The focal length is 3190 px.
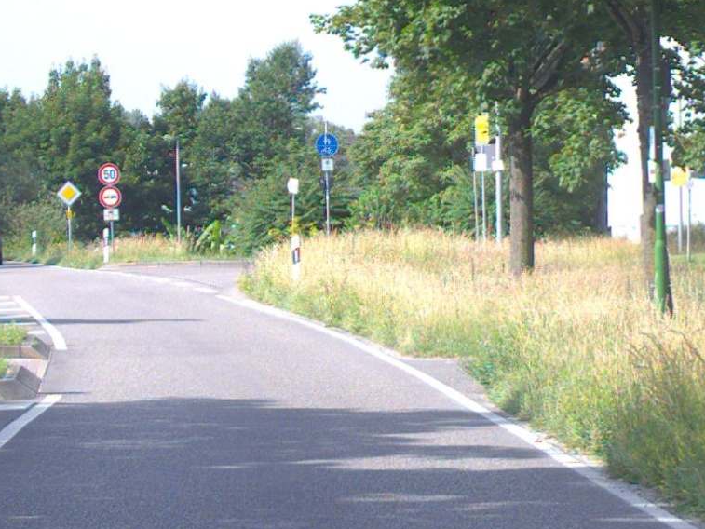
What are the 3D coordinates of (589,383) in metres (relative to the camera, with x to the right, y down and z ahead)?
(1.64, 0.82, 22.15)

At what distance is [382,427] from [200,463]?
3546 millimetres

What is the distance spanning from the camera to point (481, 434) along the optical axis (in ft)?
75.2

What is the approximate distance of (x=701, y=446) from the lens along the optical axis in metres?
16.9

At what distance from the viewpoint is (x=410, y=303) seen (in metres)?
41.1

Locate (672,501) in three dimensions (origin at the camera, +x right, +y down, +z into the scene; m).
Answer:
(1.78, 1.31, 17.80)

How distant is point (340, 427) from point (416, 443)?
156cm

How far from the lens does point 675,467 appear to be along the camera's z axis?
57.4 feet

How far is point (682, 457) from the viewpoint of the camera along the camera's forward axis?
684 inches

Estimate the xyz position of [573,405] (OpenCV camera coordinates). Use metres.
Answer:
(1.61, 1.02, 23.25)

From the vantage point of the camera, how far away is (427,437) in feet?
73.8

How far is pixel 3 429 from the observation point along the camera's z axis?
2280cm

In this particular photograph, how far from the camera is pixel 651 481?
18.6 m

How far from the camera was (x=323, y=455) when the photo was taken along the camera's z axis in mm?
20482

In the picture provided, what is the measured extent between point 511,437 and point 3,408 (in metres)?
4.68
